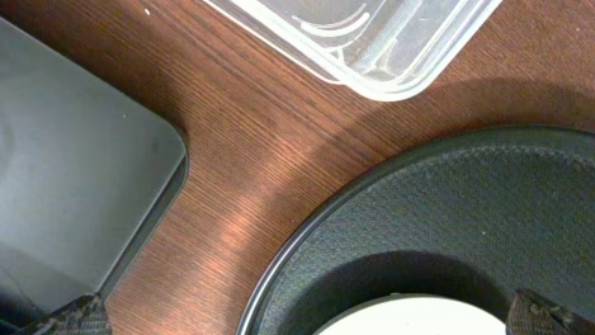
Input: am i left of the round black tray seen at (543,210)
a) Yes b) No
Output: a
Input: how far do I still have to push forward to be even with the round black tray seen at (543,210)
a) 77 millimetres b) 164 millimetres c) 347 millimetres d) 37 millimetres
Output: b
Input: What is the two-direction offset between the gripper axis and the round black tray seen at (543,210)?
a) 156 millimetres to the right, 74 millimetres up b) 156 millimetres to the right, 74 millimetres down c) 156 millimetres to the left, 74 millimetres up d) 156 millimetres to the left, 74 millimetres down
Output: b
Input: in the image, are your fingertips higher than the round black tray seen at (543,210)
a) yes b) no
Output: b
